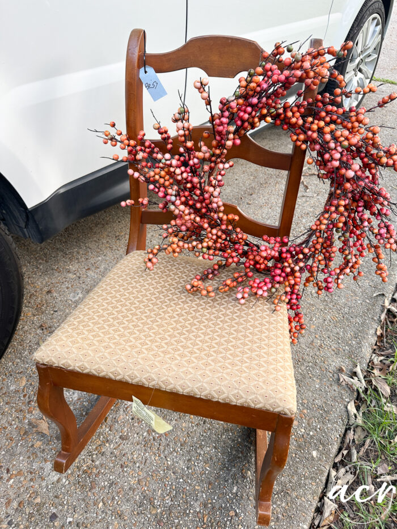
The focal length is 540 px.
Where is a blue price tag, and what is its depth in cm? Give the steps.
Location: (152, 83)
Edges: (143, 68), (160, 97)
Apparent size = sqrt((160 - 143)^2 + (97 - 68)^2) = 34 px
Real size ≈ 6.5 cm
Distance = focal length * real size / apparent size = 540 * 6.5 / 34 = 103.2 cm
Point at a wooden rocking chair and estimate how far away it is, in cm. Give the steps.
Location: (181, 345)
Edges: (205, 39), (259, 522)
Apparent size = sqrt((259 - 205)^2 + (522 - 39)^2) = 486 px
Real size ≈ 83.5 cm
Distance = focal length * real size / apparent size = 540 * 83.5 / 486 = 92.8 cm
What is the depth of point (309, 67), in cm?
90.5
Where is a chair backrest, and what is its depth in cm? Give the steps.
Location: (248, 146)
Edges: (139, 29), (254, 235)
Apparent size = sqrt((254 - 139)^2 + (235 - 29)^2) = 236 px
Real size ≈ 45.1 cm
Distance = focal length * real size / apparent size = 540 * 45.1 / 236 = 103.2 cm
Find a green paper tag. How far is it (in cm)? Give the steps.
Location: (149, 417)
Edges: (132, 402), (167, 431)
Apparent size = sqrt((167 - 132)^2 + (431 - 402)^2) = 45 px
Real size ≈ 7.4 cm
Distance = focal length * real size / apparent size = 540 * 7.4 / 45 = 88.8 cm
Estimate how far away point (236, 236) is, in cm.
100.3
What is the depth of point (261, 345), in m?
0.911
